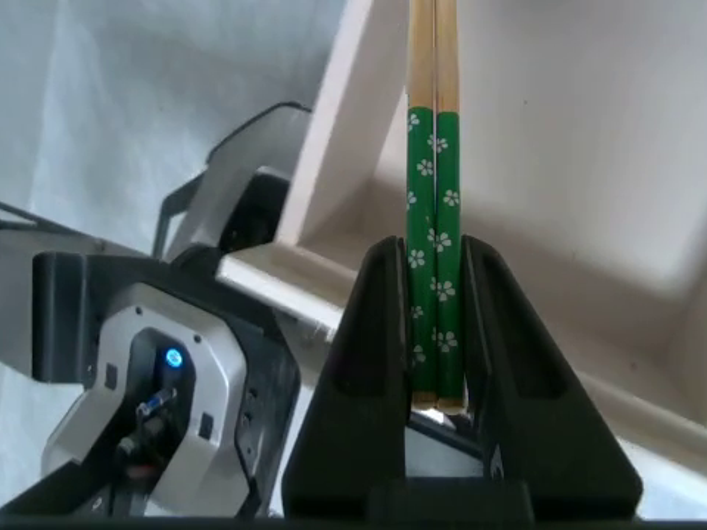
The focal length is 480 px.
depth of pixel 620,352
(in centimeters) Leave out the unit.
40.8
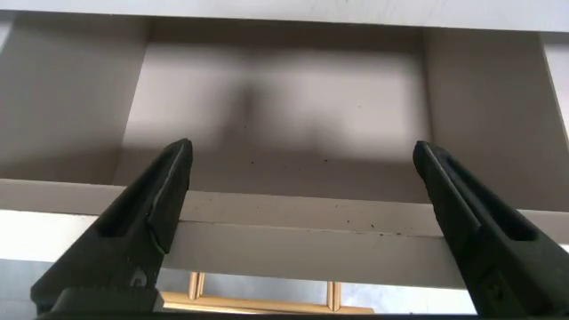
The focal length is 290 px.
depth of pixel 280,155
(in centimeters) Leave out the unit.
29.9
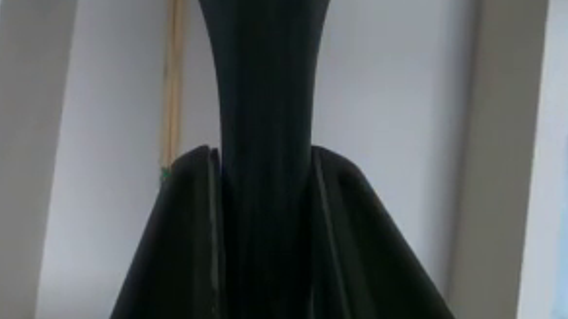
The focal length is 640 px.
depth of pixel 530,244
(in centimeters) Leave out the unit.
37.3
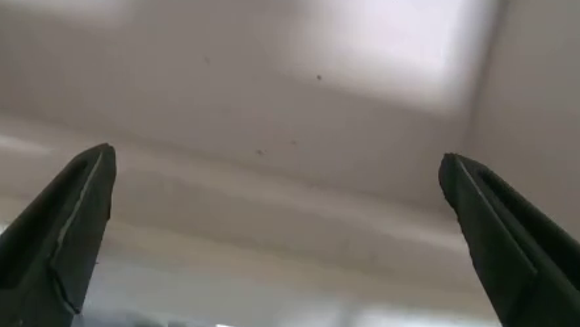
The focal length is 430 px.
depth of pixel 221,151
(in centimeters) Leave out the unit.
27.7
